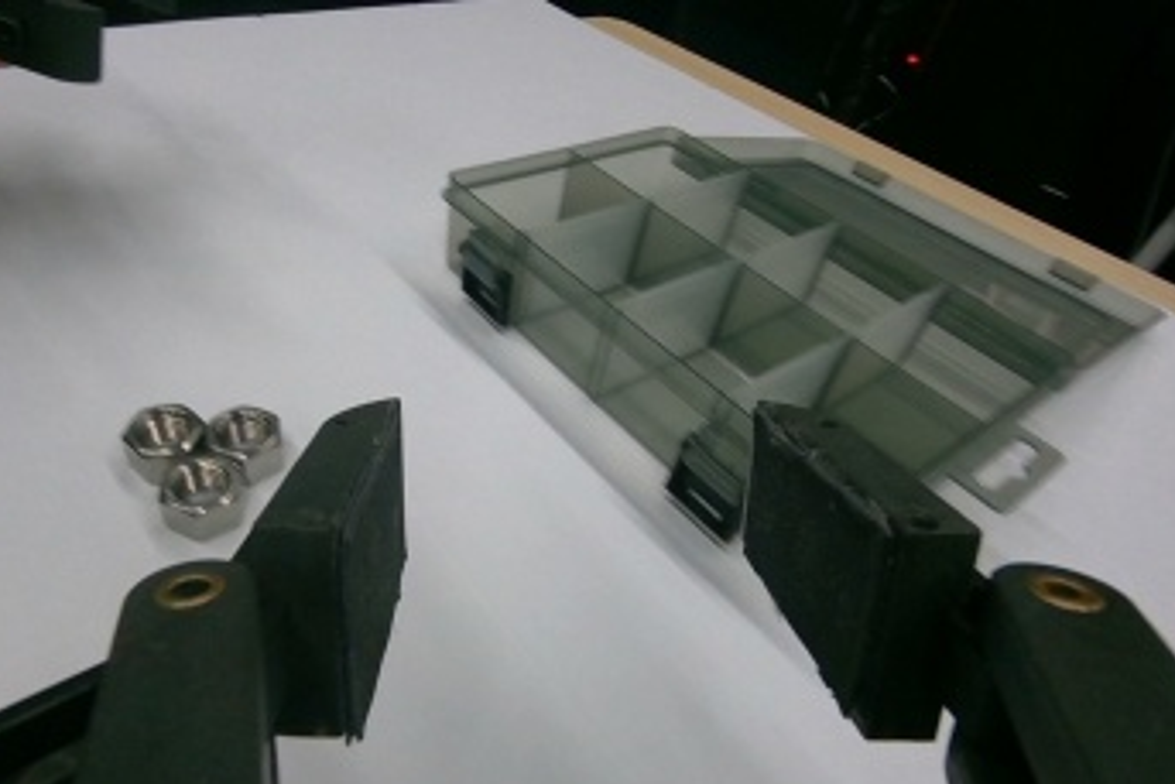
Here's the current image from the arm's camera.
In reality, the hex nut @ 162,436 is 22 mm wide.
